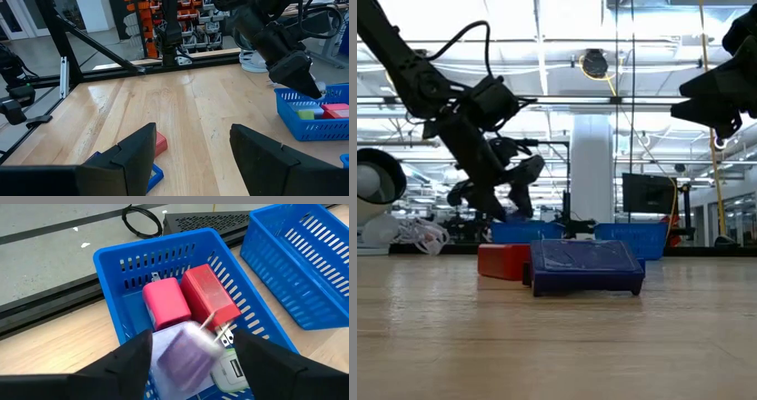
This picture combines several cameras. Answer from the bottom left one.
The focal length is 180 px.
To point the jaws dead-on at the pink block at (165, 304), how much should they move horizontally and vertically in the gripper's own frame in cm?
left: 1.8 centimeters / up: 0.5 centimeters
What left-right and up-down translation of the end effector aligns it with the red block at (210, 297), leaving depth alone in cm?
right: 1.7 centimeters / up: 1.1 centimeters
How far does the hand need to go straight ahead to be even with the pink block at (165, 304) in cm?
about 4.1 centimeters
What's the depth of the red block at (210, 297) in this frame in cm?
about 14.3 centimeters
